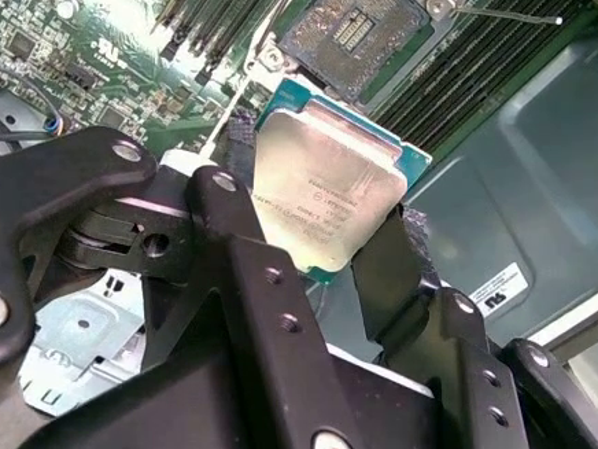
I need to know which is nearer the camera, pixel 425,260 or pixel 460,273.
Pixel 425,260
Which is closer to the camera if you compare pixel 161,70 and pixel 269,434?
Pixel 269,434
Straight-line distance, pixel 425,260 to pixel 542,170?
0.144m
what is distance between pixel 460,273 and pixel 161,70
0.185m
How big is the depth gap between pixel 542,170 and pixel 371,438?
0.177m
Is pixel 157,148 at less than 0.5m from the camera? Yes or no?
Yes
